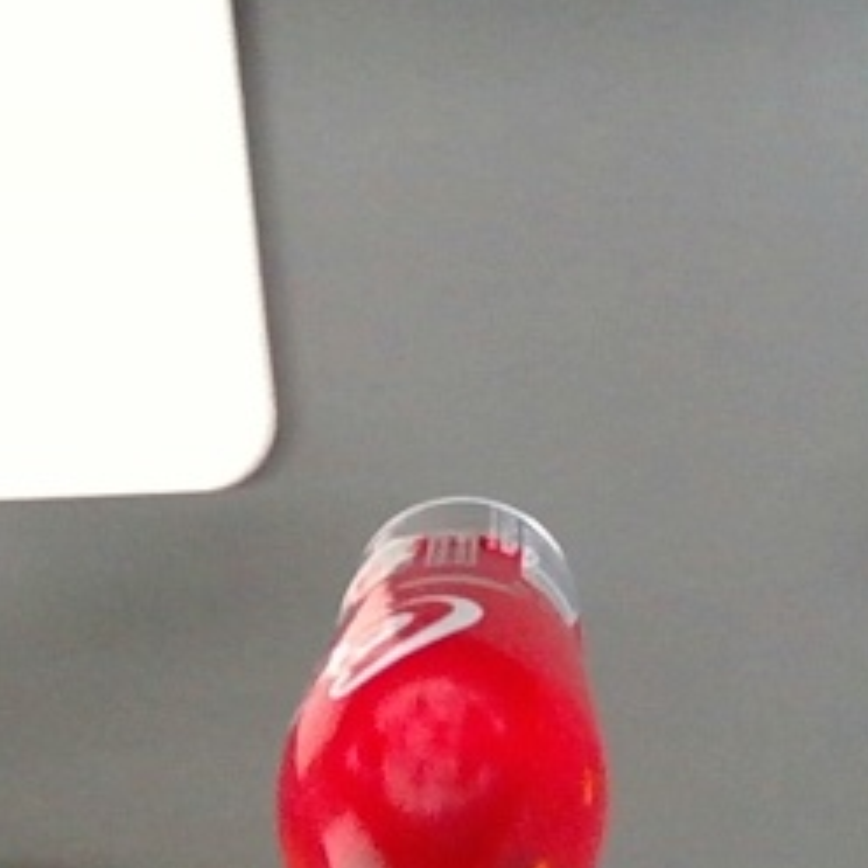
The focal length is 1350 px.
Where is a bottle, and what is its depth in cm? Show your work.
Position in the image: (442, 796)
Edge pixels: (288, 864), (593, 864)
Size in pixels = 593 - 288 = 305 px
Physical size ~ 4.1 cm
Distance from the camera = focal length * physical size / size in pixels = 1350 * 4.1 / 305 = 18.1 cm
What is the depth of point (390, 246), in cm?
55.5
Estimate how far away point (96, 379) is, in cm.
57.5
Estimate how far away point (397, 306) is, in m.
0.56
